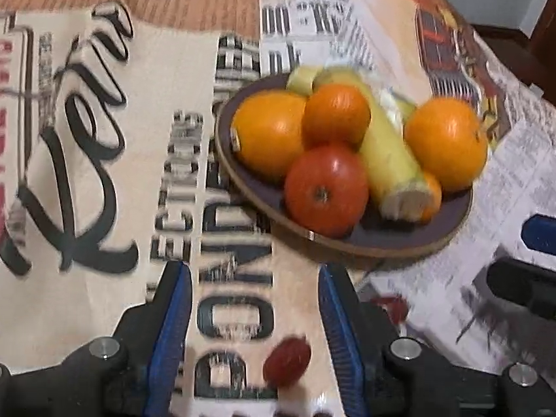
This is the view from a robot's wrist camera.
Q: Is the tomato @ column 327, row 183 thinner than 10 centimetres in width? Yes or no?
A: Yes
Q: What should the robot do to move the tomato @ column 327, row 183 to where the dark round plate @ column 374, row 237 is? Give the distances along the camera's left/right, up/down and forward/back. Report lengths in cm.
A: Right 3.5 centimetres / down 3.4 centimetres / forward 3.1 centimetres
